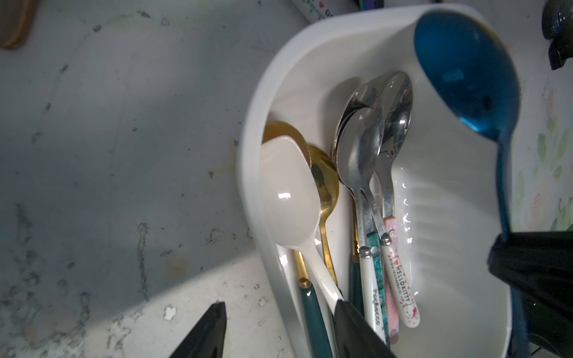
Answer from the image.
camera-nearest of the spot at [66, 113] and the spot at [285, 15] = The spot at [66, 113].
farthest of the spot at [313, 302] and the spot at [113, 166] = The spot at [313, 302].
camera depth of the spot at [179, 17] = 101mm.
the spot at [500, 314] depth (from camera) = 148mm.
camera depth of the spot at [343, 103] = 135mm.
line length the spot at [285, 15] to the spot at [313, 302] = 176mm.
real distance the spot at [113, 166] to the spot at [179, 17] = 77mm.
